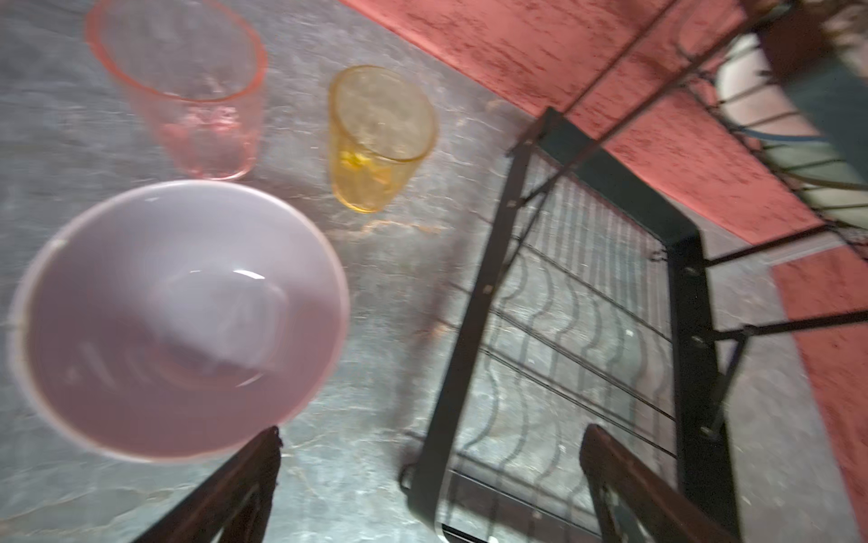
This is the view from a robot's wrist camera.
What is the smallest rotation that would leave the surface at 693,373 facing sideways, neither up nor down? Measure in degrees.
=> 4 degrees.
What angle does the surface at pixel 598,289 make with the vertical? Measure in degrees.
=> 89 degrees.
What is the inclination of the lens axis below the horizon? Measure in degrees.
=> 58 degrees.
